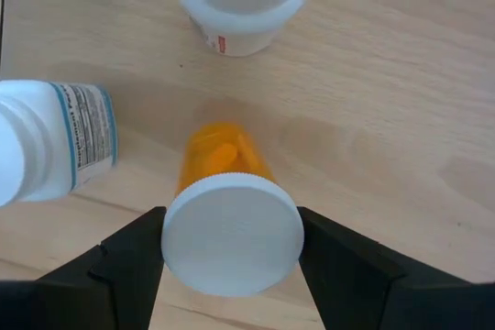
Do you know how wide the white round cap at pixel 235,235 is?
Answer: 4.3cm.
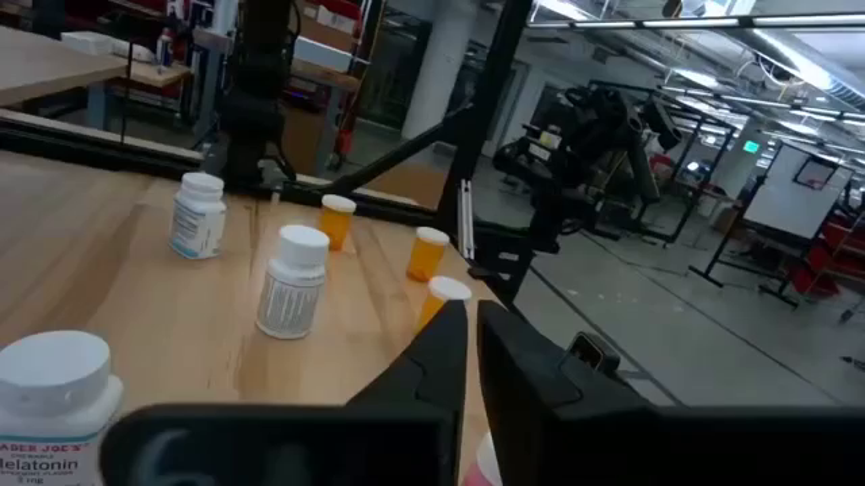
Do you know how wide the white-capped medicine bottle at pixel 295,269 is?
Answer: 4.6cm.
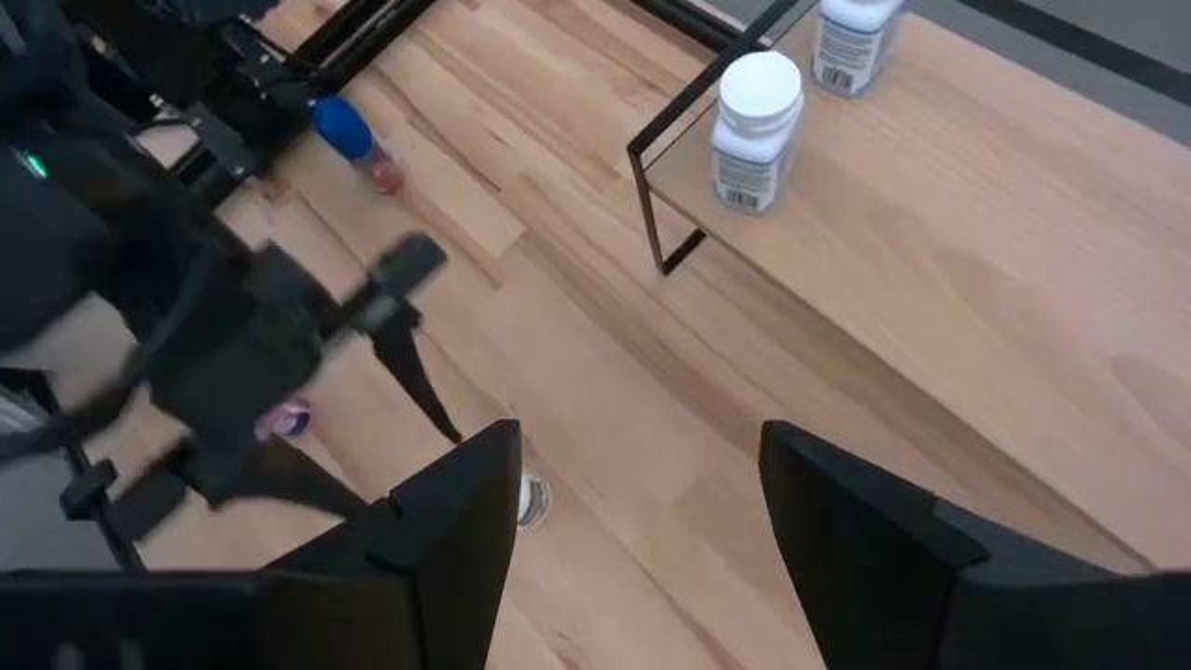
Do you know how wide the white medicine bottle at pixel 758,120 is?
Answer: 4.1cm.
